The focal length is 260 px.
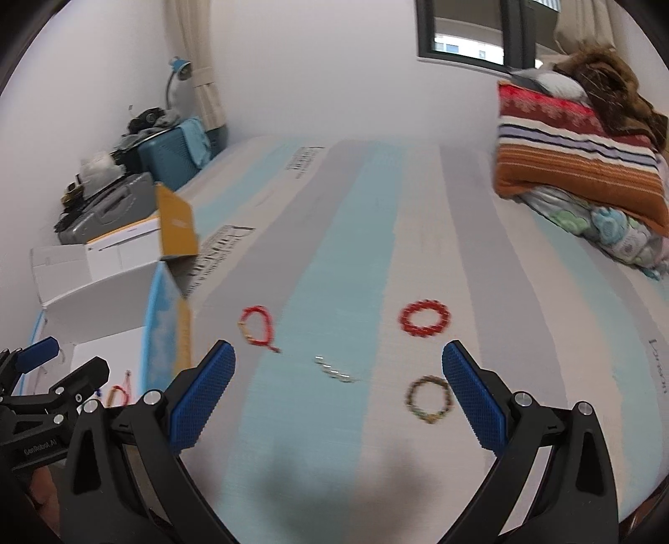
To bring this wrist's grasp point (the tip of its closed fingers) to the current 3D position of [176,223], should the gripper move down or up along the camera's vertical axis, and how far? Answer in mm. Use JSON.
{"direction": "up", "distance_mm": 126}

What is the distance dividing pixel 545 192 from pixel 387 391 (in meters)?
0.760

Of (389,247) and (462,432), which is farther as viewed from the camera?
(389,247)

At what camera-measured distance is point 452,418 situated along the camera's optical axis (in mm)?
251

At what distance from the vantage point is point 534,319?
34.6cm

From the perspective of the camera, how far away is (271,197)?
2.396 ft

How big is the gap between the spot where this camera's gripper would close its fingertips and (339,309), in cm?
26.7

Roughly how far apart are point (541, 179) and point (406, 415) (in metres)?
0.760

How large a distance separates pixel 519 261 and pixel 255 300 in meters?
0.541

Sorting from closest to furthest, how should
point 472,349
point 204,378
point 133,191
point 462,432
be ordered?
point 204,378, point 462,432, point 472,349, point 133,191

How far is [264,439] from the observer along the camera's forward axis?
0.245m

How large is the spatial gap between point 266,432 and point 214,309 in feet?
0.759

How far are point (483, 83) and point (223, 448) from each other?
1375mm

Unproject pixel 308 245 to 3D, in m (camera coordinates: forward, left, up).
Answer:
(0.531, 0.068, 0.058)

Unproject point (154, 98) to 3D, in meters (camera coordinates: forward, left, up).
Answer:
(0.825, 0.955, 0.892)

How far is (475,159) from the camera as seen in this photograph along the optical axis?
0.871 meters

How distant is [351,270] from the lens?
0.466m

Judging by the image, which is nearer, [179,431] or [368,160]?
[179,431]

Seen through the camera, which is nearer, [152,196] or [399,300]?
[399,300]

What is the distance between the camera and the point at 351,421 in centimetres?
26.2

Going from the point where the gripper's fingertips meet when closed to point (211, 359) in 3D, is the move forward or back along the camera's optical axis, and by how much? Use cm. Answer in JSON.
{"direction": "back", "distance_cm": 3.8}

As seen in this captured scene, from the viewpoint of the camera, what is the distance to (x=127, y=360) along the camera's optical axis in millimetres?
306

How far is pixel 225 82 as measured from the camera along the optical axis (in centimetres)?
93.2

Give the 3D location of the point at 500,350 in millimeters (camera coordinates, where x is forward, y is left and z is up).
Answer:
(315, -233, -112)

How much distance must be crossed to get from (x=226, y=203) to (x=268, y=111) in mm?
645

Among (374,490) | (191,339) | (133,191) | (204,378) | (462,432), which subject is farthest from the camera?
(133,191)

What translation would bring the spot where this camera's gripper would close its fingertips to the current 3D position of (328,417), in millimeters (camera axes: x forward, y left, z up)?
(137, 17, -131)
